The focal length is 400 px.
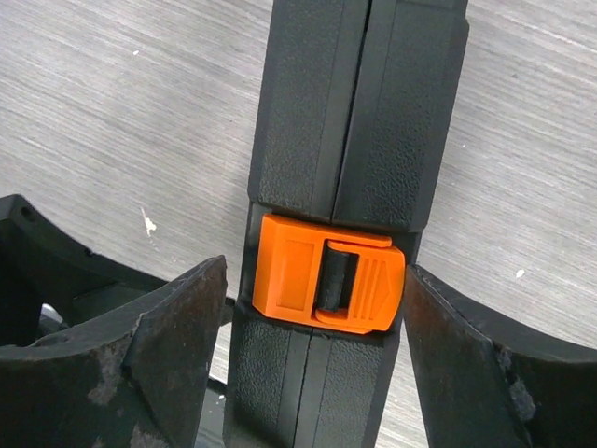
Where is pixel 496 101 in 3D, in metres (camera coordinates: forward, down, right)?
(0.251, -0.079, 0.127)

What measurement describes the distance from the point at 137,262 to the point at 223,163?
0.112 meters

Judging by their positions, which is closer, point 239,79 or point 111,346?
point 111,346

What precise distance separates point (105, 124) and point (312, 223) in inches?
9.50

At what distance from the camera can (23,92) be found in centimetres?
32.4

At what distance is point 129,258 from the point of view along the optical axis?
33.5 cm

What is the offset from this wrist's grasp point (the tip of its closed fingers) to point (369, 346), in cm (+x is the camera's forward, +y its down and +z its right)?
(-0.4, 2.7, 2.1)

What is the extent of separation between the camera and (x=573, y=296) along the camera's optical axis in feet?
0.868

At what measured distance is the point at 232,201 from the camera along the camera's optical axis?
0.305 metres

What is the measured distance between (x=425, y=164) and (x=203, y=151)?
0.676ft

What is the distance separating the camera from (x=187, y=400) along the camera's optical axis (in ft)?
0.359

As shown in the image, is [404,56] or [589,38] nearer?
[404,56]

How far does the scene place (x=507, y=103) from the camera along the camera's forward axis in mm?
250

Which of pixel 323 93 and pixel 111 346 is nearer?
pixel 111 346

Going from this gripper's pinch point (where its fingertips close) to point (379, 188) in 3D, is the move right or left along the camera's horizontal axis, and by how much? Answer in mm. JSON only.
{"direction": "right", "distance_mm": 22}

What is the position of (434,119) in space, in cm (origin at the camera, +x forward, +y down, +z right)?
(13.0, -3.4, 4.5)

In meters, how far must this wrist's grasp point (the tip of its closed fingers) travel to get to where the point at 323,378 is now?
0.041

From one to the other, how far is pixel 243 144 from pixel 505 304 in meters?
0.218

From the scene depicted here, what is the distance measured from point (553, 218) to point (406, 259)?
0.580 feet

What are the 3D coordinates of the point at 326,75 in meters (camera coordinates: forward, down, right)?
(0.131, -0.048, 0.009)

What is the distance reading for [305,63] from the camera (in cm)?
13.2

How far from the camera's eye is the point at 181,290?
111mm

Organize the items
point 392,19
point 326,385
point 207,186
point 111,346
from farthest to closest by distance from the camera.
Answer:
point 207,186 → point 326,385 → point 392,19 → point 111,346

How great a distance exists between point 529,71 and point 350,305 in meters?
0.204

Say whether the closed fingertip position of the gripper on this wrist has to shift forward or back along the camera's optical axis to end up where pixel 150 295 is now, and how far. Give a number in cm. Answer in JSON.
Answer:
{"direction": "back", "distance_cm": 3.8}

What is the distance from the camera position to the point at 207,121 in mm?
296

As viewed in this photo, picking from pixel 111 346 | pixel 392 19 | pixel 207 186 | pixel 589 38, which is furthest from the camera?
pixel 207 186
